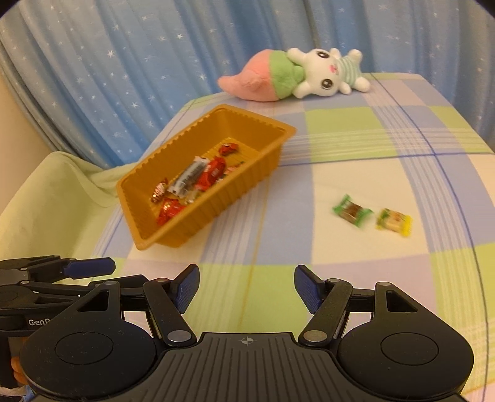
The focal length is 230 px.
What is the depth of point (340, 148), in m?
0.35
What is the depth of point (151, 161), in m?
0.41
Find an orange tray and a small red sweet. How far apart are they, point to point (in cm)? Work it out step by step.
Orange tray: at (260, 137), depth ≈ 37.8 cm
Small red sweet: at (227, 148), depth ≈ 41.6 cm
Gap in the image plane ≈ 5.9 cm
Depth gap = 41.6 − 37.8 = 3.8 cm
Straight-line distance = √(gap in the image plane² + depth gap²) = √(5.9² + 3.8²) = 7.0 cm
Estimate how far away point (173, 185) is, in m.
0.39
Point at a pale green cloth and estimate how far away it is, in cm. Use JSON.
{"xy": [59, 212], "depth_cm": 92.7}
